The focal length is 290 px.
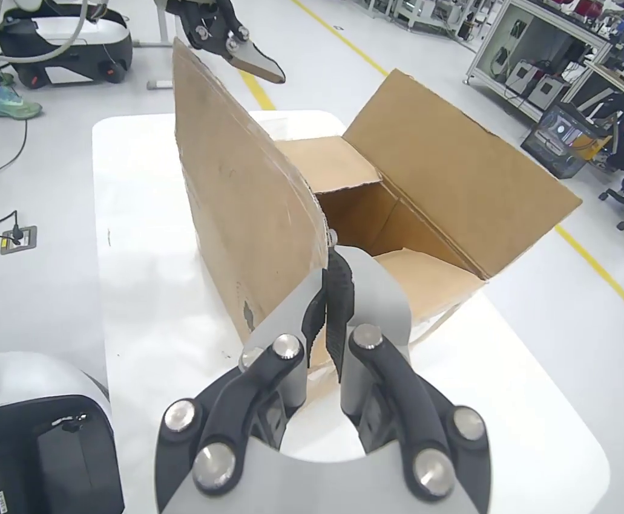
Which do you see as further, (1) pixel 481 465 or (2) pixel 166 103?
(2) pixel 166 103

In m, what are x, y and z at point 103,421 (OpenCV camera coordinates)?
(-0.427, 0.336, 0.576)

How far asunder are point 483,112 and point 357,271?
10.893ft

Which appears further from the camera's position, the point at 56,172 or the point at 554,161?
the point at 554,161

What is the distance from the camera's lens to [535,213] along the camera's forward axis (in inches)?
11.22

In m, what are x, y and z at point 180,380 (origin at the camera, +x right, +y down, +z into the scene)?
(-0.163, 0.152, 0.353)

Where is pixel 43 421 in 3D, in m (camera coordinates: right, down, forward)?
(-0.538, 0.329, 0.556)

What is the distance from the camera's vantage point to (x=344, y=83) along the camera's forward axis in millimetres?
2432

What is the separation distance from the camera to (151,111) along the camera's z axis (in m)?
1.699

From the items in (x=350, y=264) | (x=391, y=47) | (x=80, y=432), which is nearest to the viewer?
(x=350, y=264)

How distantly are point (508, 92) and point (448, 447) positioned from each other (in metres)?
3.648

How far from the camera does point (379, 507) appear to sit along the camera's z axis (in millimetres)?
50

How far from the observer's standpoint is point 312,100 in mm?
2145

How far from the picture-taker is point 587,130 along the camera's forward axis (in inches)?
78.61

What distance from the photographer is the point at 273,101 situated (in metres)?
2.029

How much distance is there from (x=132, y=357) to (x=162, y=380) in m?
0.051

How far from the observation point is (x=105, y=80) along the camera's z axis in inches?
67.70

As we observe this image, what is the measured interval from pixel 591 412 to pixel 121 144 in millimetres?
1809

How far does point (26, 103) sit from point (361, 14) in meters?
4.188

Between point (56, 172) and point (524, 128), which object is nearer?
point (56, 172)

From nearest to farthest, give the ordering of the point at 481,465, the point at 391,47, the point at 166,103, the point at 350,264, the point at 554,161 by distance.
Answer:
the point at 481,465 < the point at 350,264 < the point at 166,103 < the point at 554,161 < the point at 391,47

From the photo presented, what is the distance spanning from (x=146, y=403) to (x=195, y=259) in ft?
0.693

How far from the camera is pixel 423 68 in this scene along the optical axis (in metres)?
3.088
